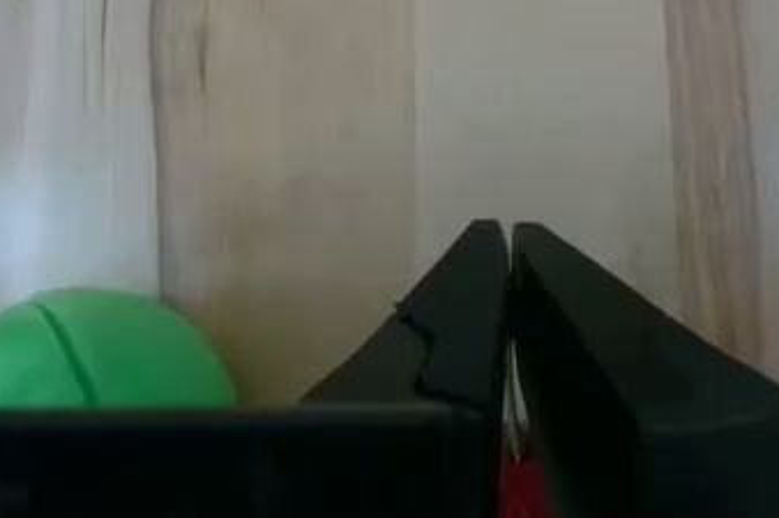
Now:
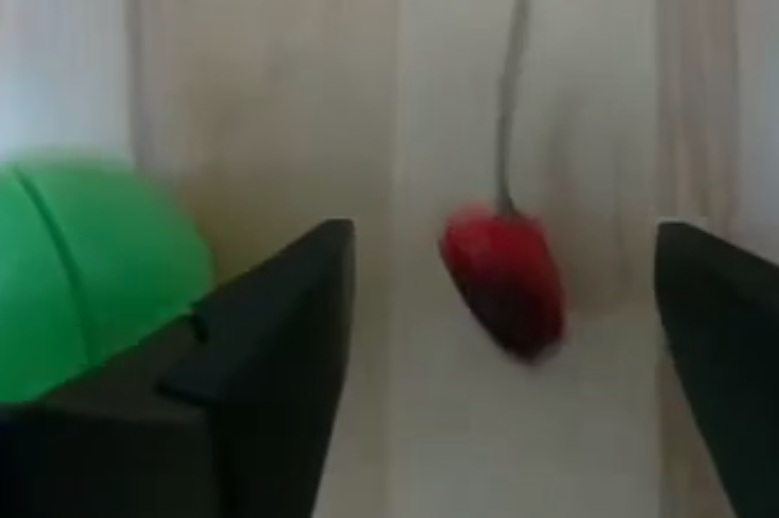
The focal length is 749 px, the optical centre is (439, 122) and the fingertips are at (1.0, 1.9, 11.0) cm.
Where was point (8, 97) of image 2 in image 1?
[35, 216]
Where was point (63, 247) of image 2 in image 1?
[86, 382]
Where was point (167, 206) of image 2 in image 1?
[190, 331]
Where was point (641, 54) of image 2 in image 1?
[657, 167]
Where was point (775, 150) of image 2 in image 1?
out of view
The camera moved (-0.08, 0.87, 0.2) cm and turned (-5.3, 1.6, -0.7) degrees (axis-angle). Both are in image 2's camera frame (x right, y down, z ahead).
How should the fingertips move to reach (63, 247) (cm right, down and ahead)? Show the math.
Same point in image 1: (86, 382)
Lens distortion: small
Corrected for the turn = (86, 382) rotated by (5.3, -1.6, 0.7) degrees = (67, 305)
Parallax in y = 305 − 247 = 58 px
Pixels from centre = 305 − 122 = 183 px
Depth = (focal length × move down − pixels from centre × move ahead) ÷ parallax = (749 × 0.87 − 183 × 0.2) ÷ 58 = (651.63 − 36.6) ÷ 58 = 615.03 ÷ 58 = 10.6 cm
Right of the camera = (x − centre x) × depth ÷ focal length = (63 − 439) × 10.6 ÷ 749 = -5.3 cm
Down from the camera = (y − centre y) × depth ÷ focal length = (247 − 122) × 10.6 ÷ 749 = 1.8 cm
From the fingertips = (right, down, depth) − fingertips = (-5.3, 1.8, 10.6) − (1.0, 1.9, 11.0) = (-6.3, -0.1, -0.4) cm
If I closed now, would that point be between the fingertips? no
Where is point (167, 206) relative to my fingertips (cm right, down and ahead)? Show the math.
Same point in image 1: (190, 331)
Lens distortion: small
Corrected for the turn = (190, 331) rotated by (5.3, -1.6, 0.7) degrees = (170, 257)
Parallax in y = 257 − 206 = 51 px
Pixels from centre = 257 − 122 = 135 px
Depth = (focal length × move down − pixels from centre × move ahead) ÷ parallax = (749 × 0.87 − 135 × 0.2) ÷ 51 = (651.63 − 27) ÷ 51 = 624.63 ÷ 51 = 12.2 cm
Right of the camera = (x − centre x) × depth ÷ focal length = (167 − 439) × 12.2 ÷ 749 = -4.4 cm
Down from the camera = (y − centre y) × depth ÷ focal length = (206 − 122) × 12.2 ÷ 749 = 1.4 cm
From the fingertips = (right, down, depth) − fingertips = (-4.4, 1.4, 12.2) − (1.0, 1.9, 11.0) = (-5.4, -0.5, 1.2) cm
If I closed now, would that point be between the fingertips? no
